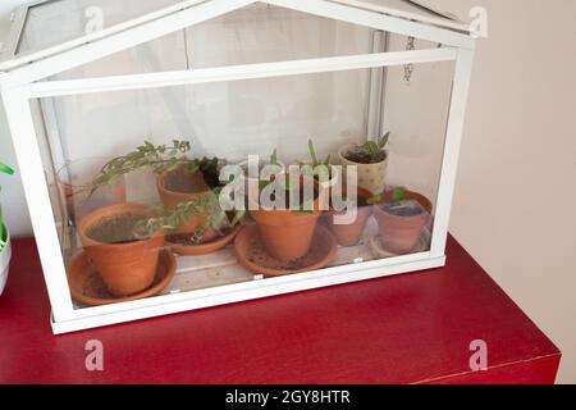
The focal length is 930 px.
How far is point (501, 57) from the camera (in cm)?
129.9
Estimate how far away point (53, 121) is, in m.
1.048
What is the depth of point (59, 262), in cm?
102.3
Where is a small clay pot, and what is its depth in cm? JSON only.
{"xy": [122, 256], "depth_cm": 105.7}
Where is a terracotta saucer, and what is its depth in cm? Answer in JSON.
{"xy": [99, 291], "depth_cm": 107.6}
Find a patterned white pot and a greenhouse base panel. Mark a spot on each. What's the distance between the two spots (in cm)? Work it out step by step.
Patterned white pot: at (366, 172), depth ≈ 114.4 cm
Greenhouse base panel: at (240, 294), depth ≈ 109.6 cm
Difference in the image plane ≈ 21.0 cm
Depth difference = 114.4 - 109.6 = 4.8 cm
Straight-line distance = √(difference in the image plane² + depth difference²) = √(21.0² + 4.8²) = 21.5 cm
